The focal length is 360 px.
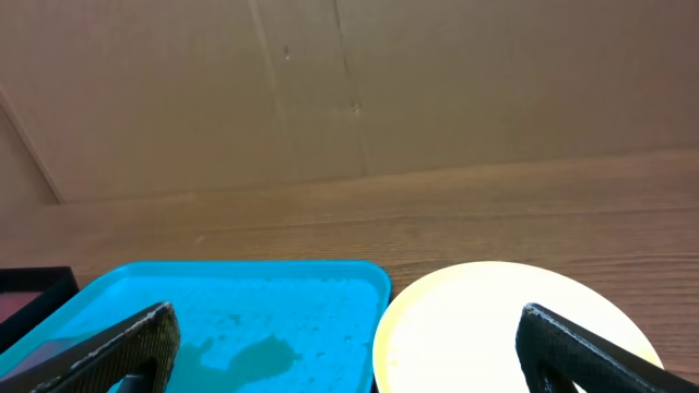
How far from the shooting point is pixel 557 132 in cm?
54.7

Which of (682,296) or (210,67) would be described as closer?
(682,296)

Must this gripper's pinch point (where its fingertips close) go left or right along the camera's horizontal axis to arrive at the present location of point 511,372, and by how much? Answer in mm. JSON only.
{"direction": "right", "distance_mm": 119}

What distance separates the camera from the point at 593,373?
0.219 ft

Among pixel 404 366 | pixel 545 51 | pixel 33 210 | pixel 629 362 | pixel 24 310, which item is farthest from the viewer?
pixel 33 210

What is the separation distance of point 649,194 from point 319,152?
0.487m

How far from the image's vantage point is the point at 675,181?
43.1cm

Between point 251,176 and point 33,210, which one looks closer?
point 251,176

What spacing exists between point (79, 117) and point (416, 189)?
0.750m

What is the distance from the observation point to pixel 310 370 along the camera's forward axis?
11.68 inches

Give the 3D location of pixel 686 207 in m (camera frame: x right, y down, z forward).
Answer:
(0.371, 0.014, 0.384)

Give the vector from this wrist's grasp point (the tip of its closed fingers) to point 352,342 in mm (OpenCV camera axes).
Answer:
(5, 96, 220)

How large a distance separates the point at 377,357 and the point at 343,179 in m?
0.429

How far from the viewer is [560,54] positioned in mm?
500

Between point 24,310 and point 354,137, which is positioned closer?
point 24,310

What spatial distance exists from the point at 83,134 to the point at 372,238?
2.415ft

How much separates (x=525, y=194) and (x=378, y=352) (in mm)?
327

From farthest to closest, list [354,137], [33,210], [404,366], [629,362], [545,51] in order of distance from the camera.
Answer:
[33,210] > [354,137] > [545,51] > [404,366] > [629,362]

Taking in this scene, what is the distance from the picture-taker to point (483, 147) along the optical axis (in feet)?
1.920

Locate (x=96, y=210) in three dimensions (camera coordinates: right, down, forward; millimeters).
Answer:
(-575, 35, 809)

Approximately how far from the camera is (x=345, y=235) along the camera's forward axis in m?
0.488

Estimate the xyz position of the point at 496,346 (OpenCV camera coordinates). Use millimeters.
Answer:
(117, 118, 273)

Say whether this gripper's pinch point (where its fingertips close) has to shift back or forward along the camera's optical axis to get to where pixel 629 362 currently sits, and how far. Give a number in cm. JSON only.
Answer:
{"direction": "back", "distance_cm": 3.3}

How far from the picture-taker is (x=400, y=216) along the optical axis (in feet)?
1.637

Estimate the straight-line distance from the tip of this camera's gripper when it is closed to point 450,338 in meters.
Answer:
0.226

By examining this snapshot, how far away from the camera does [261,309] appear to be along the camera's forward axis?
1.246 ft

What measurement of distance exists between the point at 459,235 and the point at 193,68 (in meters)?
0.553
